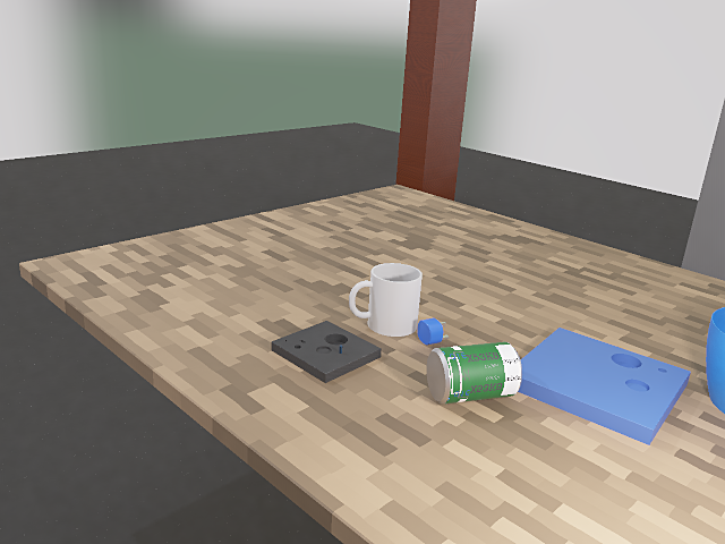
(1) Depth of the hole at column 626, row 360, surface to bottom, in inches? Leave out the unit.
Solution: 0.5
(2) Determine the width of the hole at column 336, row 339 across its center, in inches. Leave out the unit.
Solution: 1.4
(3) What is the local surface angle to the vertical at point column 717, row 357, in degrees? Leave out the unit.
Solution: 8
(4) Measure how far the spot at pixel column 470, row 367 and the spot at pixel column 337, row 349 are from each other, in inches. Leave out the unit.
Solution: 8.4
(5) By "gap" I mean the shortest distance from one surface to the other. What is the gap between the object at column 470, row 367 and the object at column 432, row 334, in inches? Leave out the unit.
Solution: 3.9
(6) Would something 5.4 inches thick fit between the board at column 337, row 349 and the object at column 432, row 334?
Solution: no
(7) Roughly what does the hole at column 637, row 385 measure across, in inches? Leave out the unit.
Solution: 1.2
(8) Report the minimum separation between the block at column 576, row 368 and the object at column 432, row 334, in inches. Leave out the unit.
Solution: 4.9
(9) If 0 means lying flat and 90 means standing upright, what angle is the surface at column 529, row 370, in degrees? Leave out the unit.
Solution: 0
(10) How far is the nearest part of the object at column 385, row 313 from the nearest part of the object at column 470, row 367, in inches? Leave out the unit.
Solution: 5.7
